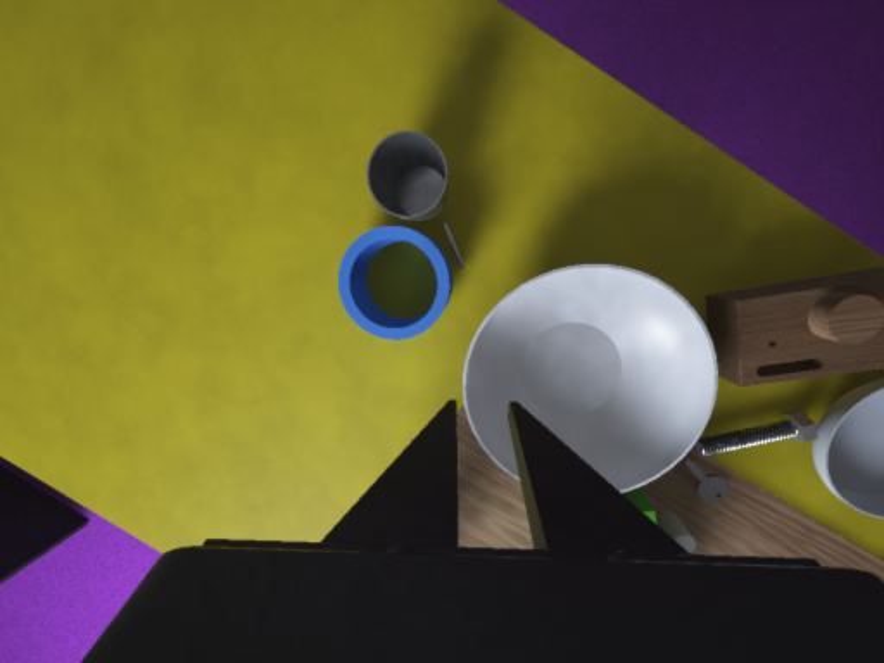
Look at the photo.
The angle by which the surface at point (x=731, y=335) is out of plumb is 2°.
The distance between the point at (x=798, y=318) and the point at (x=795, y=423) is 4.2 in.
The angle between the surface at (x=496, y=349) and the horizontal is 37°.
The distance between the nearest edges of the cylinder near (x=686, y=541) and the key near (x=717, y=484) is 1.2 in.
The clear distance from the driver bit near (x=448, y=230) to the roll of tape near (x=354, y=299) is 0.3 in.
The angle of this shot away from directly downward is 13°.
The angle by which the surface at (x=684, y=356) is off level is 48°.
